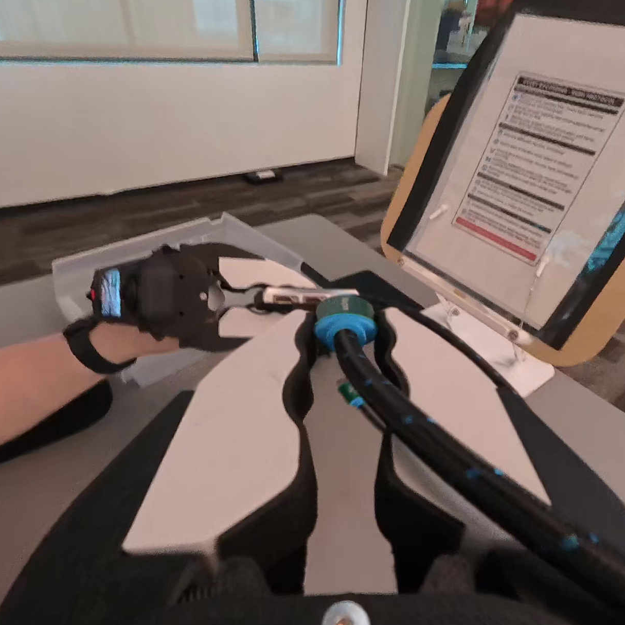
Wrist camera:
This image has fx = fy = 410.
### Need depth of the surface at (263, 341) from the camera. Answer in m.
0.112

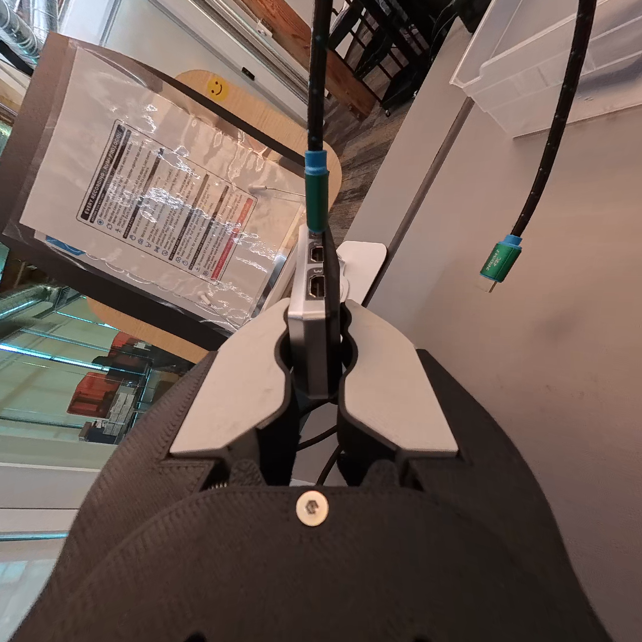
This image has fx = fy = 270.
### Need depth of the surface at (148, 34) from the camera. Answer in m.
2.829

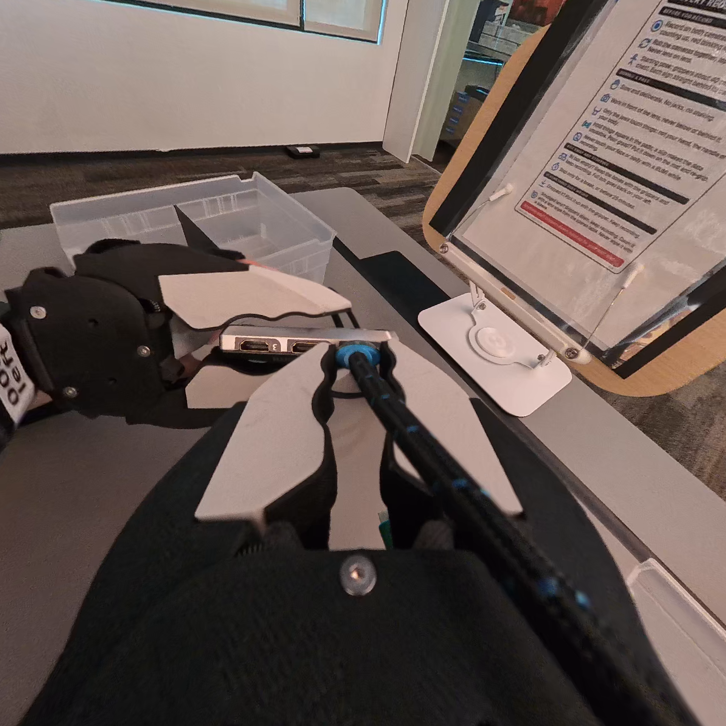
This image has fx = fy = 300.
### Need depth of the surface at (259, 341) from the camera. Answer in m.
0.154

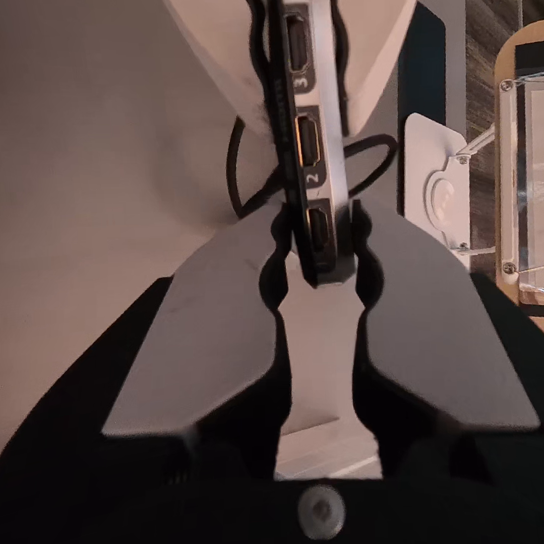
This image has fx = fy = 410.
### Need depth of the surface at (275, 181) from the camera. Answer in m.
0.365

